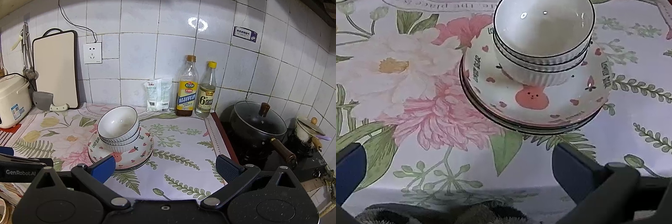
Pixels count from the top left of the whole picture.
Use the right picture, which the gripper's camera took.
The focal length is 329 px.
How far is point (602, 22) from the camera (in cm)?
56.5
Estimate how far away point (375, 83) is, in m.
0.48
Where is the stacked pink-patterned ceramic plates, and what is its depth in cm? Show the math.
Pixel: (533, 103)
Edges: (459, 72), (608, 96)
Apparent size = sqrt((608 - 459)^2 + (96 - 72)^2) = 151 px
Actual size: about 19.5 cm
Depth = focal length * actual size / apparent size = 329 * 19.5 / 151 = 42.5 cm
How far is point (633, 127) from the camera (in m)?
0.41
